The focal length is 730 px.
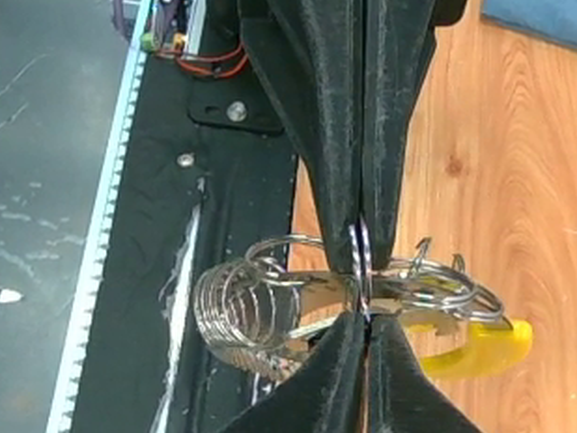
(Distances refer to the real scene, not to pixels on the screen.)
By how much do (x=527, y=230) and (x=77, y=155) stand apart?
0.32m

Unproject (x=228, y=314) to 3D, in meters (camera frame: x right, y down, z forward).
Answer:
(-0.014, 0.024, 0.178)

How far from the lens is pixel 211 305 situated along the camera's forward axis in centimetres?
18.1

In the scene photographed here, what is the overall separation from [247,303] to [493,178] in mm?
397

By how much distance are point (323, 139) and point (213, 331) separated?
6.0cm

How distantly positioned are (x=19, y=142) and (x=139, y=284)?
13.0cm

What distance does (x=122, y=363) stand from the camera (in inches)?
18.49

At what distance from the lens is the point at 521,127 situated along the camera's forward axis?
0.55 metres

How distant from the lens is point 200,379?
46.8cm

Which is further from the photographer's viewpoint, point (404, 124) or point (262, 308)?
point (262, 308)

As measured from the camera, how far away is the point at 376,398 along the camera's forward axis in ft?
0.32

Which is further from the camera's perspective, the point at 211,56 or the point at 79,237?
the point at 211,56

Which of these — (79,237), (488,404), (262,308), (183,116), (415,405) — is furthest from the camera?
(183,116)

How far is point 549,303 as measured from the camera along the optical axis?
497mm

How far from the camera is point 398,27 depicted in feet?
0.46

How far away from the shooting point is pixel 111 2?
0.57m

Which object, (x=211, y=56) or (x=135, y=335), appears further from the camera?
(x=211, y=56)

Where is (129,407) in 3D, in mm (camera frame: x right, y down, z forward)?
(-95, 117, 459)

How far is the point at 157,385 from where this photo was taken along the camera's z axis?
465mm

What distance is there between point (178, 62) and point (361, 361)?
46.1cm

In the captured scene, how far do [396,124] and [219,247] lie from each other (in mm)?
367

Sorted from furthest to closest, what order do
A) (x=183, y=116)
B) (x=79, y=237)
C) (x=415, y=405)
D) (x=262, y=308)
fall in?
(x=183, y=116) > (x=79, y=237) > (x=262, y=308) > (x=415, y=405)

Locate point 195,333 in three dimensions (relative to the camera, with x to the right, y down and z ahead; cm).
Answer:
(-5.8, 7.5, 47.9)
